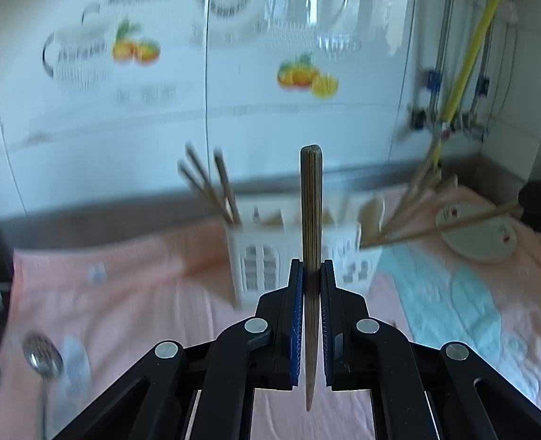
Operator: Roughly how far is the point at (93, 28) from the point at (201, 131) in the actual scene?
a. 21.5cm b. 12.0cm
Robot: a
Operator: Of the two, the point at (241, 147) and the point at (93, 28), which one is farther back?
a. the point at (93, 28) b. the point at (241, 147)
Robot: b
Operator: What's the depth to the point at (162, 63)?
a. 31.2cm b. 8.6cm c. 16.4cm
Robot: a
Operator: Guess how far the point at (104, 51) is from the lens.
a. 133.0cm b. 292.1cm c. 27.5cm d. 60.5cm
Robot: c
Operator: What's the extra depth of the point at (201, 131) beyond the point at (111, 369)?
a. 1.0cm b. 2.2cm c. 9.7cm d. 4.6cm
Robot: c
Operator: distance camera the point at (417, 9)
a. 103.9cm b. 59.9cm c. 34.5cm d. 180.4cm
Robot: c
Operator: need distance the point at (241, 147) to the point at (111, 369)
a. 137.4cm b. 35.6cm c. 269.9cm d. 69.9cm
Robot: b
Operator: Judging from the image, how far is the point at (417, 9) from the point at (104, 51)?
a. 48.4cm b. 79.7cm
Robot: a
